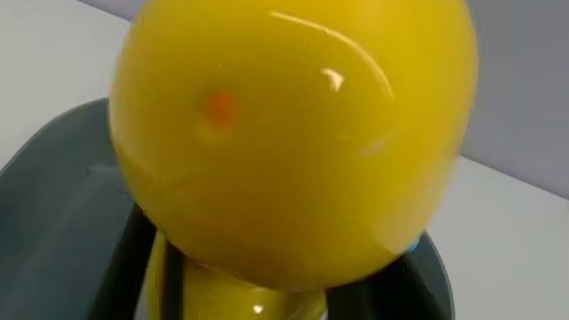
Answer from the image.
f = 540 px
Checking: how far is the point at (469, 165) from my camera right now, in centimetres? 23.9
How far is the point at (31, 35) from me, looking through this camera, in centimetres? 21.4
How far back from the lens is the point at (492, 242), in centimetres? 21.5
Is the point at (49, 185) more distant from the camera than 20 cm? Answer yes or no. No.
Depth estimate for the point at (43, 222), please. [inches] 6.0
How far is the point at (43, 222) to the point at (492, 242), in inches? 6.4
